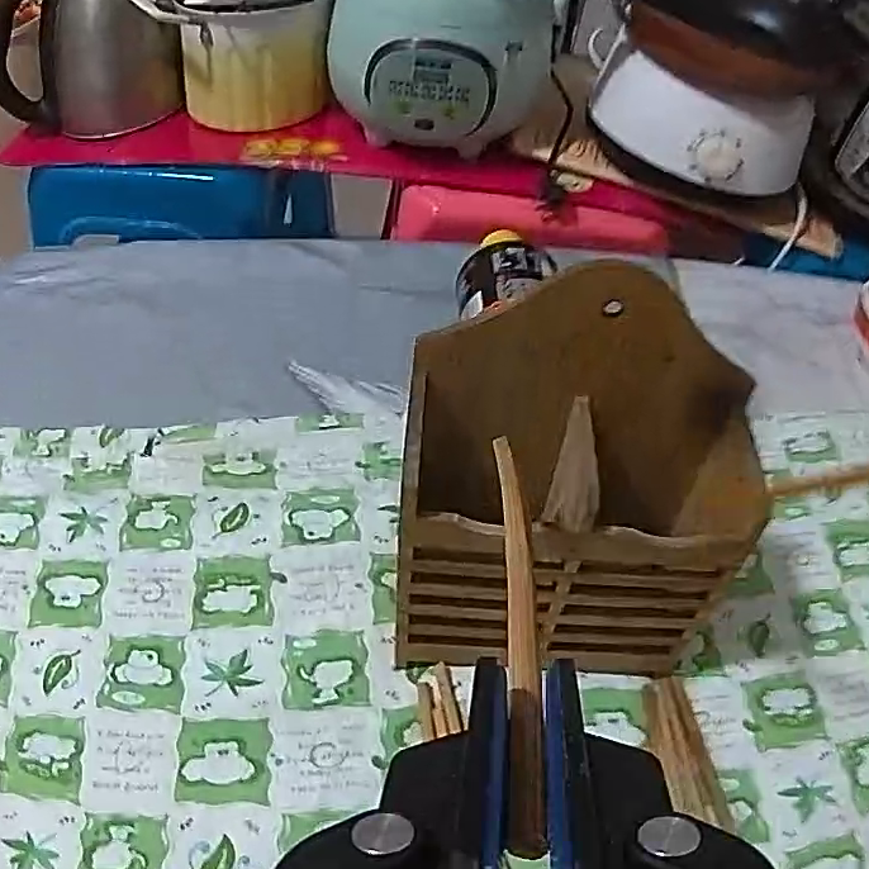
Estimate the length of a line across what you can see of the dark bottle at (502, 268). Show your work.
Physical size ≈ 6.4 cm
Endpoints: (459, 302), (534, 244)
Size in pixels = sqrt((534 - 459)^2 + (302 - 244)^2) = 95 px
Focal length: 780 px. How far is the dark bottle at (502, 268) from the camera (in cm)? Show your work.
Depth = focal length * physical size / size in pixels = 780 * 6.4 / 95 = 52.5 cm
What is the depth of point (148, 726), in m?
0.319
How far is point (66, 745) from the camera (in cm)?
30.3
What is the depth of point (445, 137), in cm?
65.4
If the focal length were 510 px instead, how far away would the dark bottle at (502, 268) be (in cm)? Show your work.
Depth = focal length * physical size / size in pixels = 510 * 6.4 / 95 = 34.4 cm
